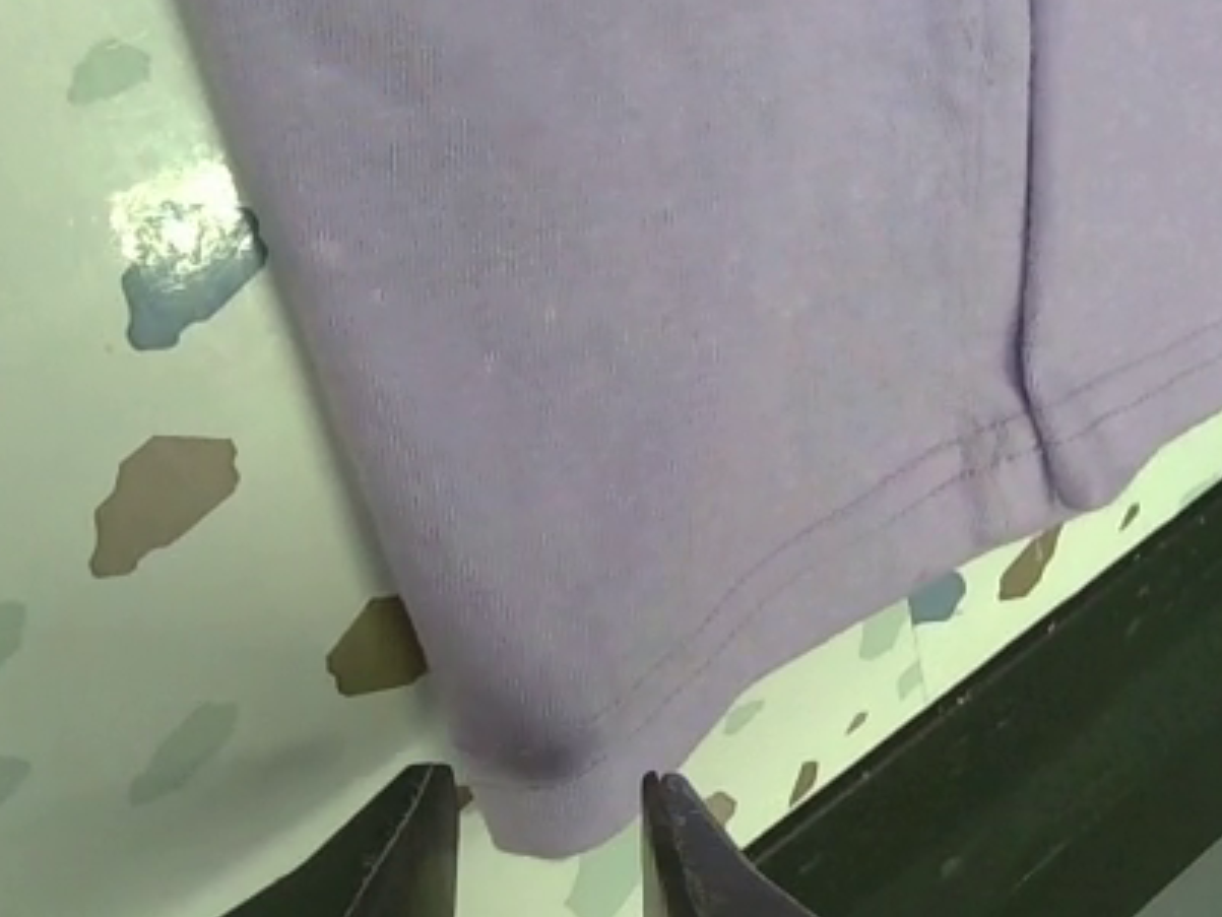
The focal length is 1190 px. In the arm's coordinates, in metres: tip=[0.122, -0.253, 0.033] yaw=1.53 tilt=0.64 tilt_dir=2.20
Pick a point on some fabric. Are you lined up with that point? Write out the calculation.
Fabric: pixel (769, 230)
Where the gripper would land if it went straight down: (480, 718)
Offset right in the picture ~ 0.050 m
Offset up in the picture ~ 0.059 m
Picture right, in the arm's axes = (cos(yaw), sin(yaw)) = (cos(1.53), sin(1.53)) = (0.041, 0.999)
Picture up, in the arm's axes = (-sin(yaw), cos(yaw)) = (-0.999, 0.041)
Move = offset right * picture right + offset up * picture up = 0.050 * (0.041, 0.999) + 0.059 * (-0.999, 0.041) = (-0.057, 0.052) m
Target = tip + move = (0.122, -0.253) + (-0.057, 0.052) = (0.065, -0.201) m
Length of the move = sqrt((-0.057)**2 + 0.052**2) = 0.077 m
Lined up (within 0.02 m)? 0.077 >= 0.02, so no
